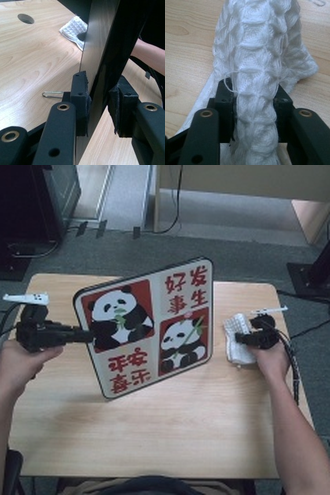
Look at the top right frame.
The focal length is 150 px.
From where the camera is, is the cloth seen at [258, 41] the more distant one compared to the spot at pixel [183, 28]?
no

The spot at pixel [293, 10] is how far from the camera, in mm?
Looks like 79 mm.

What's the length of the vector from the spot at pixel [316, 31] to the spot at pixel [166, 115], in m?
0.145 m

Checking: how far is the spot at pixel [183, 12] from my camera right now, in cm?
Roughly 15.3 cm from the viewpoint.

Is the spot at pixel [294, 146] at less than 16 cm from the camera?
yes

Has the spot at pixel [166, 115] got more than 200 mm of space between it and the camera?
no

